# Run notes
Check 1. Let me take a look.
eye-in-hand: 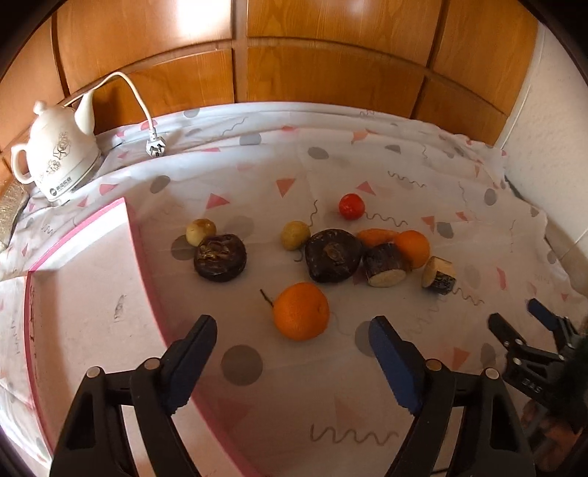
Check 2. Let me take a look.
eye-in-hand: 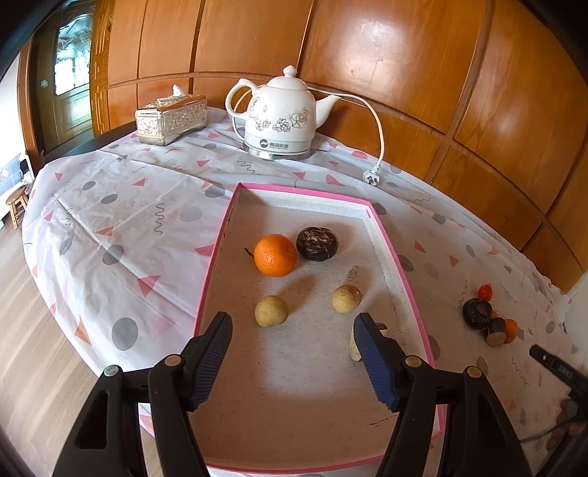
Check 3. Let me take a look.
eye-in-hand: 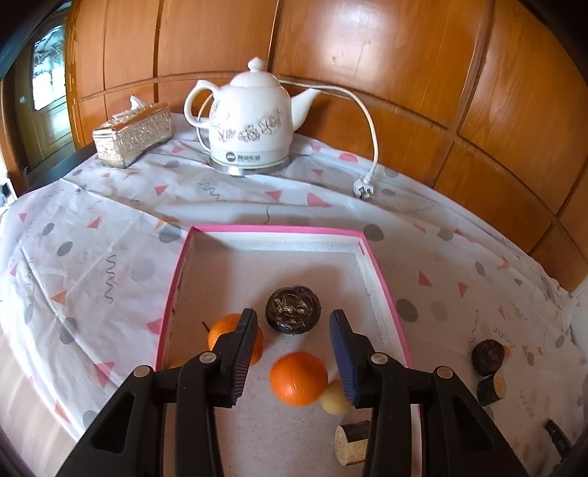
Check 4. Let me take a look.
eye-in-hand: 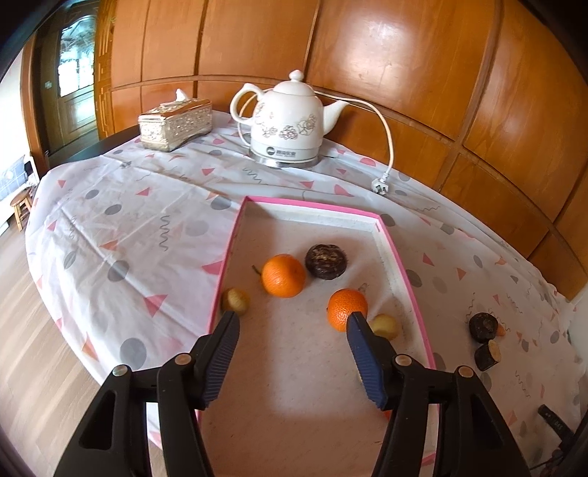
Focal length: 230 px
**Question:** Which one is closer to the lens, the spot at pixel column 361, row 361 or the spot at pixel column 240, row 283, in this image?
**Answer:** spot at pixel column 361, row 361

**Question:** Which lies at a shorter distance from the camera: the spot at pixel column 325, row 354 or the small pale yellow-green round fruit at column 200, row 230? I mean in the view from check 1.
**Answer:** spot at pixel column 325, row 354

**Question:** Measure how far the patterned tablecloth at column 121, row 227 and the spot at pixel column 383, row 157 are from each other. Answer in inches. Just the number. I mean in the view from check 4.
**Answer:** 21

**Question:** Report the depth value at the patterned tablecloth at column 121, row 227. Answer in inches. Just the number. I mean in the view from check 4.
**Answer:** 10

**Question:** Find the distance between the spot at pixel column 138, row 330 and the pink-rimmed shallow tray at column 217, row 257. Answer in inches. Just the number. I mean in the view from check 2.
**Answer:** 4

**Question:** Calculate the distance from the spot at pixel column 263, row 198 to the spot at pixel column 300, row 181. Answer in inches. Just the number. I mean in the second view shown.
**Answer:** 3

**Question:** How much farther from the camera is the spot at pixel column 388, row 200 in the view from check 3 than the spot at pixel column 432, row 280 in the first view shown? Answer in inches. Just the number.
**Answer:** 7

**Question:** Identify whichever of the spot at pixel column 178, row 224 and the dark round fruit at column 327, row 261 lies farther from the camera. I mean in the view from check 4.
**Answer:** spot at pixel column 178, row 224

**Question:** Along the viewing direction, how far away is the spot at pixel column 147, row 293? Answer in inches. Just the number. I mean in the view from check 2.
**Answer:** 7

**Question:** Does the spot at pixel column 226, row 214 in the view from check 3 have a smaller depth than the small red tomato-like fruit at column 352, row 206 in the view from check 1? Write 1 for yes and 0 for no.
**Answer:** 0

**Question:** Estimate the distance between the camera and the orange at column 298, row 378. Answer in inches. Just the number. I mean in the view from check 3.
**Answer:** 5

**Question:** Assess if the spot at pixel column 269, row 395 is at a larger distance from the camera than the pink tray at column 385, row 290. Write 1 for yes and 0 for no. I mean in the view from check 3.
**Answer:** 0

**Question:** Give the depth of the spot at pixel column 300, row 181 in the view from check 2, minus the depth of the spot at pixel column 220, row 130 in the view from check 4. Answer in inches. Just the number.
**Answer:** -7

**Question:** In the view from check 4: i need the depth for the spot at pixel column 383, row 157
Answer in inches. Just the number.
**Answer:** 18

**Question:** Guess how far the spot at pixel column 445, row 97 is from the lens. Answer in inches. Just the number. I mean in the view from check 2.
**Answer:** 12

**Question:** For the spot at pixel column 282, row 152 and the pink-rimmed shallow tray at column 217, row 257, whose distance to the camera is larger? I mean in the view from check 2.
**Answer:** spot at pixel column 282, row 152

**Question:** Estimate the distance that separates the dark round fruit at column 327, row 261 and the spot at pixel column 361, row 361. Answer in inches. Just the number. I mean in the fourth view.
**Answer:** 6

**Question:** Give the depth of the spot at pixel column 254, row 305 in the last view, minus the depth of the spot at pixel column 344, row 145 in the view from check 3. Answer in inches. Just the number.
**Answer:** -8

